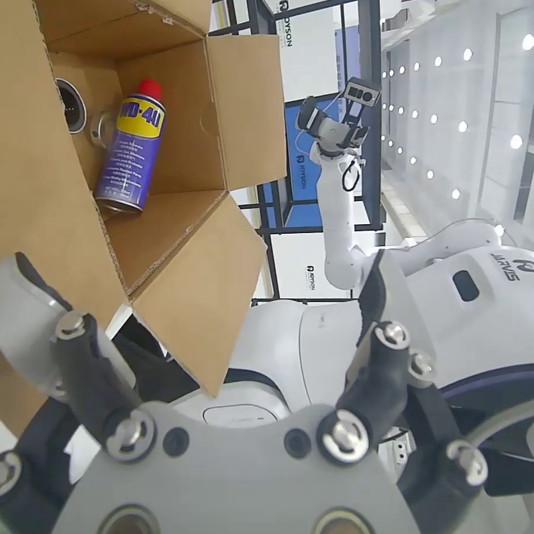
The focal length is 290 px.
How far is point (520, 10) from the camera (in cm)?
386.9
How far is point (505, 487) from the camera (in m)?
0.381
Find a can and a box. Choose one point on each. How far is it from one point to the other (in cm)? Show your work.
Can: pixel (122, 187), depth ≈ 37.2 cm
Box: pixel (19, 174), depth ≈ 13.3 cm
Offset across the image ≈ 6.2 cm
Depth offset = 37.2 − 13.3 = 23.9 cm
Straight-line distance = √(offset across the image² + depth offset²) = √(6.2² + 23.9²) = 24.7 cm
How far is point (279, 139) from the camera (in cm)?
50.2
